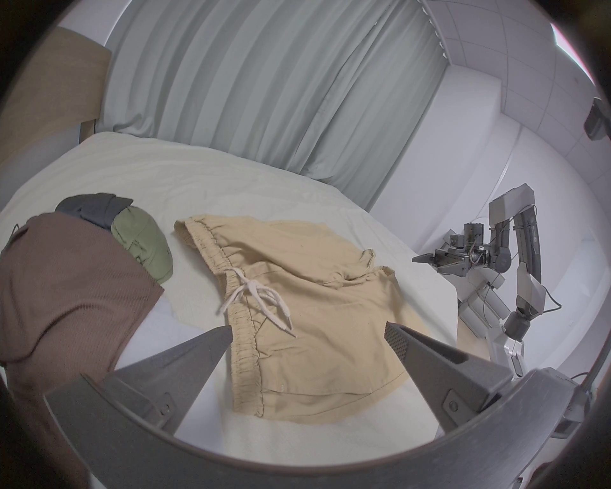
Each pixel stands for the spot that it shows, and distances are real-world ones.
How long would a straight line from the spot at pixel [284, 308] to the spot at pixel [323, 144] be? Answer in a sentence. A straight line from the spot at pixel [284, 308] to the spot at pixel [323, 144] would be 145.6 cm long.
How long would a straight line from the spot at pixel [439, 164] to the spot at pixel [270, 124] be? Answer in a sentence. A straight line from the spot at pixel [439, 164] to the spot at pixel [270, 124] would be 206.8 cm long.
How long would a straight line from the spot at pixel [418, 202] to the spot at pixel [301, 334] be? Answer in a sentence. A straight line from the spot at pixel [418, 202] to the spot at pixel [301, 334] would be 233.7 cm long.
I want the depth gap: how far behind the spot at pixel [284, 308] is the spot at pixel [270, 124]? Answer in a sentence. From the viewpoint, the spot at pixel [270, 124] is farther than the spot at pixel [284, 308] by approximately 76.4 cm.
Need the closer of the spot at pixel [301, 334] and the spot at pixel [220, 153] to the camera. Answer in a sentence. Between the spot at pixel [301, 334] and the spot at pixel [220, 153], the one closer to the camera is the spot at pixel [301, 334].
